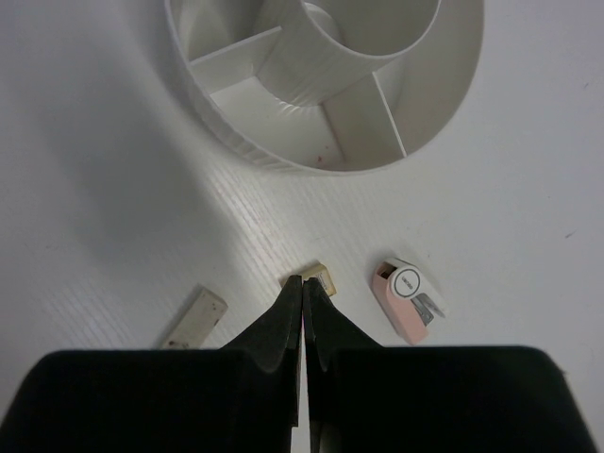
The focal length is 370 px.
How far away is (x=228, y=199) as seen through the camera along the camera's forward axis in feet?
0.804

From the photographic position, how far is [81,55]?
0.210 m

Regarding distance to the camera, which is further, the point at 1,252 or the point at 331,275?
the point at 331,275

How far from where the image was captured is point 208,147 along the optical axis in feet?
0.778

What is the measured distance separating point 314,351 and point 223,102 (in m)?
0.198

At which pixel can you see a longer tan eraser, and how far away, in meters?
(196, 318), 0.238 meters

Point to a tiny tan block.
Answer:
[323, 276]

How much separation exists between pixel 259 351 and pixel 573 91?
37.6 cm

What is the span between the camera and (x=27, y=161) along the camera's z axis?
209 mm

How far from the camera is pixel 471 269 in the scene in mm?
311

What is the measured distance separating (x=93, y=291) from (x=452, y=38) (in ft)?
0.823

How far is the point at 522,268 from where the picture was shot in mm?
328

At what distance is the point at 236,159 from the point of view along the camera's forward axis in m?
0.243

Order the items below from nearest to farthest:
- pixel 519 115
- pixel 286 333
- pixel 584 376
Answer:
pixel 286 333 → pixel 519 115 → pixel 584 376

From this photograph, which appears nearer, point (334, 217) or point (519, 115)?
point (334, 217)

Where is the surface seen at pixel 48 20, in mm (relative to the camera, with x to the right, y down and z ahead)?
(-144, -117, 204)

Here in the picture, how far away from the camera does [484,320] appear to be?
1.055 ft

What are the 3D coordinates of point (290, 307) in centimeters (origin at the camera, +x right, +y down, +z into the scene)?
(-0.5, 2.2, 10.6)

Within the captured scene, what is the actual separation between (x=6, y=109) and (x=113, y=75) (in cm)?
5.9
